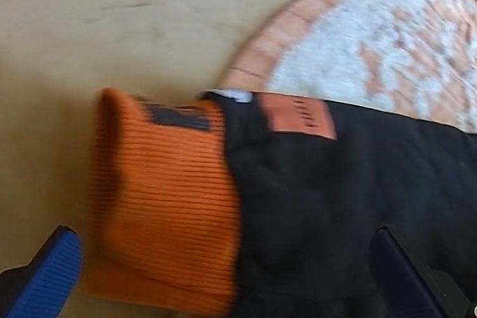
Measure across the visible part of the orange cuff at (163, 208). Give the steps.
Real size ≈ 7.0 cm
Opposite edges: (156, 307), (171, 107)
Size in pixels = √((171 - 156)² + (307 - 107)²) = 201 px
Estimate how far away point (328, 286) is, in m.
0.141
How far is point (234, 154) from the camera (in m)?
0.153
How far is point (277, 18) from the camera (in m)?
0.246
